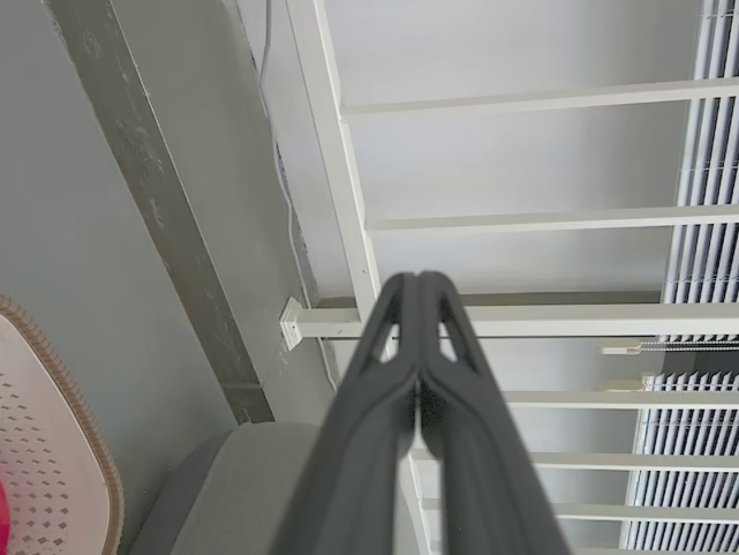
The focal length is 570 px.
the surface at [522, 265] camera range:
116.9 cm
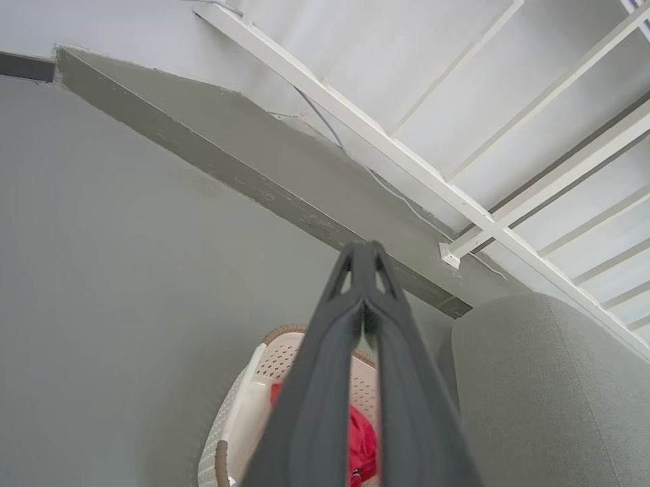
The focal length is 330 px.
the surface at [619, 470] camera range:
38.3 cm
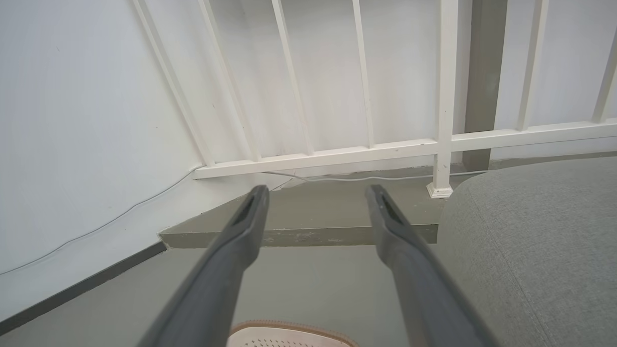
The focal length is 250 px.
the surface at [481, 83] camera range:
77.3 cm
